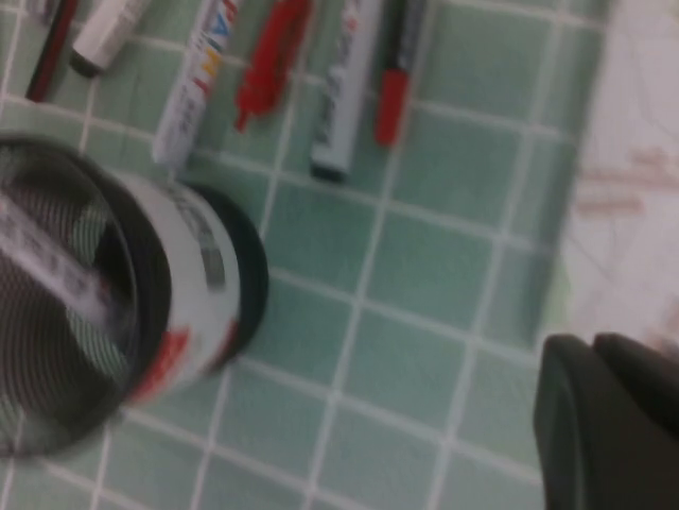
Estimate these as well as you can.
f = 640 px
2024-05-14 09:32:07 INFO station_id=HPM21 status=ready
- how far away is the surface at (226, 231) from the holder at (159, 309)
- 67 mm
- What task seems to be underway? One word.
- Tidying
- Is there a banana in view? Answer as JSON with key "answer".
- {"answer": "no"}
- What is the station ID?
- The station ID is HPM21.
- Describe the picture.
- A mesh cup with a marker inside lies on its side on a green surface with a white grid, with several markers and pens near the top and dark gripper fingers at the lower right.
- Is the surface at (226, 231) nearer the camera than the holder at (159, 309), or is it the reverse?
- The holder at (159, 309)
